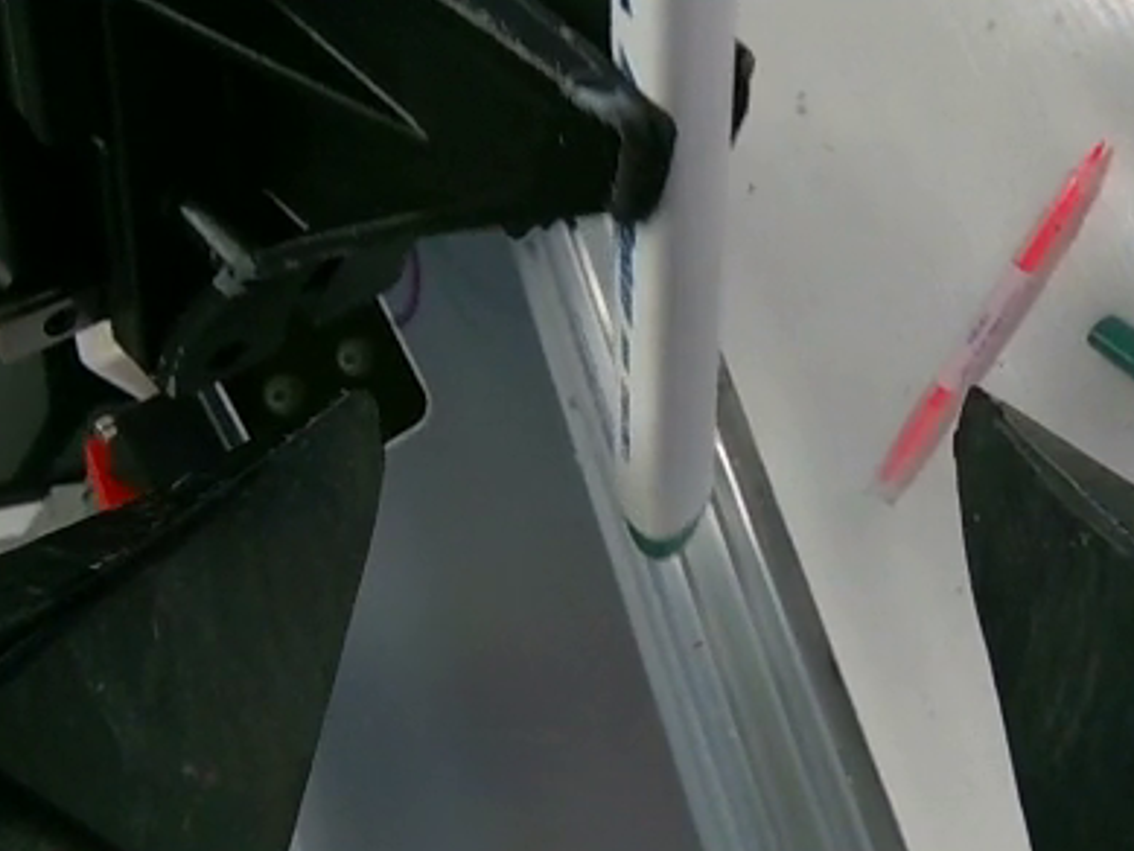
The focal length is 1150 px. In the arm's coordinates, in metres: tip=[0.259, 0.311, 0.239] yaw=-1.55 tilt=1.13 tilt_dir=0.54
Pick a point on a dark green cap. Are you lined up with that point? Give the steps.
Dark green cap: pixel (1112, 339)
Going straight down, the gripper lands at: (663, 419)
Offset right in the picture ≈ -0.052 m, after correcting for the viewing angle (in raw pixels, the point is right of the landing spot)
Offset up in the picture ≈ 0.004 m
Picture right, in the arm's axes = (cos(yaw), sin(yaw)) = (cos(-1.55), sin(-1.55)) = (0.021, -1.000)
Picture up, in the arm's axes = (-sin(yaw), cos(yaw)) = (1.000, 0.021)
Move = offset right · picture right + offset up · picture up = -0.052 · (0.021, -1.000) + 0.004 · (1.000, 0.021) = (0.003, 0.052) m
Goal = tip + move = (0.259, 0.311) + (0.003, 0.052) = (0.262, 0.363) m
Length of the move = √(0.003² + 0.052²) = 0.052 m
Lined up (within 0.02 m)? 0.052 ≥ 0.02, so no
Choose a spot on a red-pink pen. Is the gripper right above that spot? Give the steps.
Red-pink pen: pixel (1010, 298)
Going straight down, the gripper lands at: (663, 419)
Offset right in the picture ≈ -0.088 m, after correcting for the viewing angle (in raw pixels, the point is right of the landing spot)
Offset up in the picture ≈ 0.017 m
Picture right, in the arm's axes = (cos(yaw), sin(yaw)) = (cos(-1.55), sin(-1.55)) = (0.021, -1.000)
Picture up, in the arm's axes = (-sin(yaw), cos(yaw)) = (1.000, 0.021)
Move = offset right · picture right + offset up · picture up = -0.088 · (0.021, -1.000) + 0.017 · (1.000, 0.021) = (0.015, 0.088) m
Goal = tip + move = (0.259, 0.311) + (0.015, 0.088) = (0.274, 0.399) m
Length of the move = √(0.015² + 0.088²) = 0.089 m
Lined up (within 0.02 m)? 0.089 ≥ 0.02, so no
